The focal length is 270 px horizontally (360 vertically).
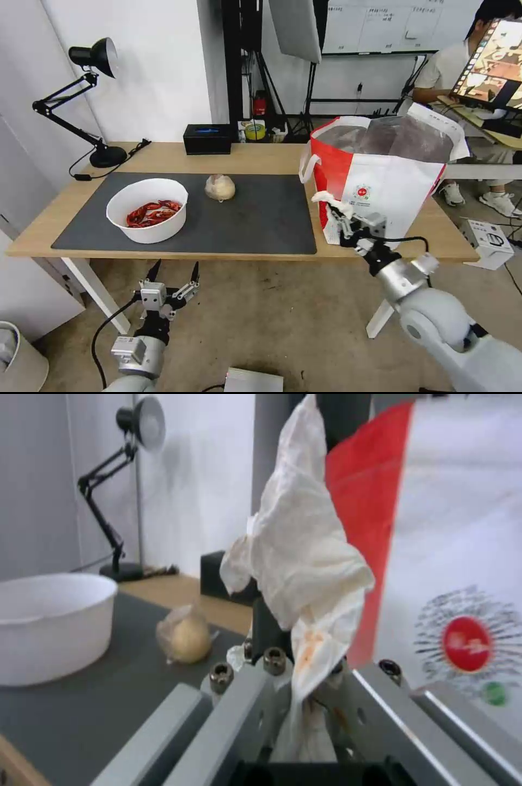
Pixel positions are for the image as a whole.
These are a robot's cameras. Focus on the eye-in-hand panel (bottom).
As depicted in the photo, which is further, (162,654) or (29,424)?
(29,424)

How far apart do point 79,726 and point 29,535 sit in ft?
3.485

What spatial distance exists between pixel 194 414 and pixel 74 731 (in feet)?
2.805

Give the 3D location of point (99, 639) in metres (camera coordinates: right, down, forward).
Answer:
(-0.287, 0.065, 0.464)

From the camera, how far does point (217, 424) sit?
35.81 inches

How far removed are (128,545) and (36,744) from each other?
3.029 feet

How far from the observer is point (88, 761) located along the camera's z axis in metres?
0.321

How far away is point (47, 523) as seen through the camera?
114.3 cm

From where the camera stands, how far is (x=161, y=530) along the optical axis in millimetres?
1106

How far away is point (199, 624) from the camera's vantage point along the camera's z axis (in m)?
0.505

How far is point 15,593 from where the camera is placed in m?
0.494

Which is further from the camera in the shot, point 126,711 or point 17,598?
point 17,598

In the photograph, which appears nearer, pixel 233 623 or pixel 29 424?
pixel 233 623

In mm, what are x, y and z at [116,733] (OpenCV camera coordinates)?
(-198, 145, 359)

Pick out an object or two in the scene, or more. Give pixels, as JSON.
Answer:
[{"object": "bag", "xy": [456, 530]}, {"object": "tissue", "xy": [304, 551]}]

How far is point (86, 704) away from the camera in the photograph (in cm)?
39.7

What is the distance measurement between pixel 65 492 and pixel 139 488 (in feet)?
1.240

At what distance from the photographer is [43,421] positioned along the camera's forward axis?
1075mm
